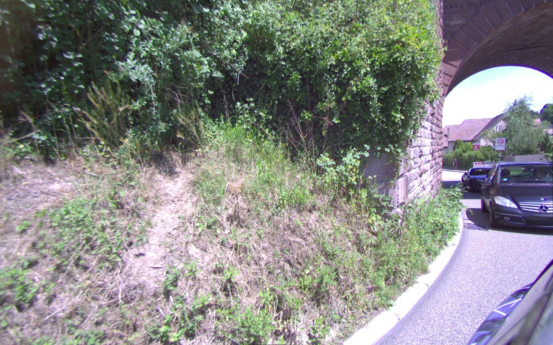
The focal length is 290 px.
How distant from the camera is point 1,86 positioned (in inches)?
98.0

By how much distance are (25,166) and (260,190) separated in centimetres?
208

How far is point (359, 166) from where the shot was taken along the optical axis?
13.6ft

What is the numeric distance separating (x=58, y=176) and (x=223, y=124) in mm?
1935

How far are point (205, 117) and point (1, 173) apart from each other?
2.39 m

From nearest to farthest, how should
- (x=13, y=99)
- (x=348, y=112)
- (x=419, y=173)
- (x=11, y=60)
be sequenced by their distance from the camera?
1. (x=13, y=99)
2. (x=11, y=60)
3. (x=348, y=112)
4. (x=419, y=173)

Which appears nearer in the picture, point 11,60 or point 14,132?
point 14,132

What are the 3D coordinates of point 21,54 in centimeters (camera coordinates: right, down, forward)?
(-219, -97, 249)

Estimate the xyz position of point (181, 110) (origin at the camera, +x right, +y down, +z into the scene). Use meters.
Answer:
(-1.07, -0.66, 3.34)

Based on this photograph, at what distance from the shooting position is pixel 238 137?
3603 millimetres

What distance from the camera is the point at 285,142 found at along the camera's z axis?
4299 millimetres

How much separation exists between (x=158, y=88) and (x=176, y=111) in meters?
0.59

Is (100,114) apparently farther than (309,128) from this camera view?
No

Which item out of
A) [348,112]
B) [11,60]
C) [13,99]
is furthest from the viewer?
[348,112]

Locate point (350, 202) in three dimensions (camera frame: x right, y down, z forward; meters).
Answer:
(1.10, 0.45, 4.02)

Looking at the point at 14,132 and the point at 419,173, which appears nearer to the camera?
the point at 14,132

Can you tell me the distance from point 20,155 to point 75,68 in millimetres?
882

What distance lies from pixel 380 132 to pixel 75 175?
3599 millimetres

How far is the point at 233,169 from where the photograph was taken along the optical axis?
334 cm

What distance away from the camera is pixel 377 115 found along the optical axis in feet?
12.7

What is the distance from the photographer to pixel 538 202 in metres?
6.39

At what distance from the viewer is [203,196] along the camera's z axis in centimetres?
263

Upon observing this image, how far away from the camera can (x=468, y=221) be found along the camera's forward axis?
757 centimetres
